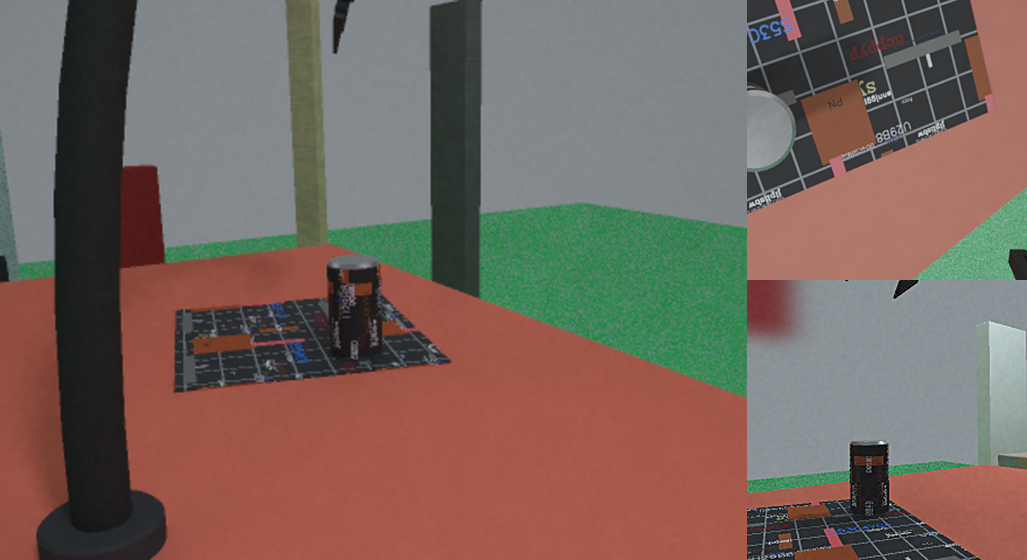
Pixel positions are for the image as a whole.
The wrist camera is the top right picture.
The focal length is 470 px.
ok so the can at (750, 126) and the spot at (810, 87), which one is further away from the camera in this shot The spot at (810, 87) is further away.
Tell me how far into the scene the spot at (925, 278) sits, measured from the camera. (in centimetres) Depth: 142.2cm.
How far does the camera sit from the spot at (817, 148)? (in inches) It's 20.2in away.
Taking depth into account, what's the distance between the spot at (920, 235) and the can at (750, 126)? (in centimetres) The distance is about 29.9cm.
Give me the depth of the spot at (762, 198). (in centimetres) I'd say 49.9cm.
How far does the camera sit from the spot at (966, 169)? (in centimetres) It's 59.6cm away.
